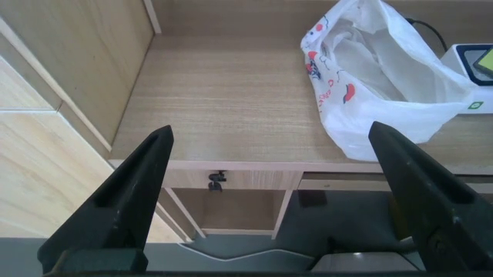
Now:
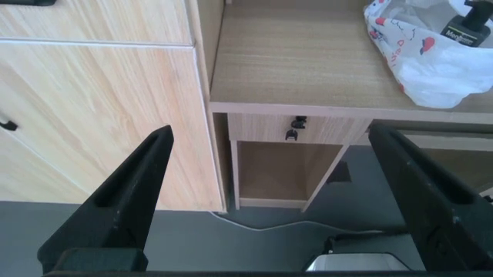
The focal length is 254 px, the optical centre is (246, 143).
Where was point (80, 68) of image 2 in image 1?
out of view
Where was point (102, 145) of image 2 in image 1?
[20, 193]
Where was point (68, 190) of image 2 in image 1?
[14, 227]
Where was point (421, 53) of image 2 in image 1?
[344, 102]
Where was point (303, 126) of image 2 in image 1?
[223, 179]
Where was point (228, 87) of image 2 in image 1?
[132, 139]
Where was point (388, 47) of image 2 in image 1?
[319, 87]
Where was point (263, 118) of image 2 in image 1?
[178, 170]
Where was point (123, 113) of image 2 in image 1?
[22, 168]
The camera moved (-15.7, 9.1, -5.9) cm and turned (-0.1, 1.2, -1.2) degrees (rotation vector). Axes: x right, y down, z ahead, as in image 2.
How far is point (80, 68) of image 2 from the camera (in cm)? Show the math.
Same point in image 1: out of view, so can't triangulate
Depth ≈ 38.7 cm
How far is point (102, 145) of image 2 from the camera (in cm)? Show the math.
Same point in image 1: (20, 193)
Lens distortion: small
With the camera's turn undone = (20, 193) rotated by (0.1, -1.2, 1.2) degrees = (9, 189)
Shift in x = 9 - 102 = -93 px
Pixels from centre = 9 - 246 = -237 px
Depth = (focal length × move right - pixels from centre × move ahead) / shift = (254 × (-15.7) - (-237) × (-5.9)) / (-93) = (-3987.8 - 1398.3) / (-93) = -5386.1 / (-93) = 57.9 cm
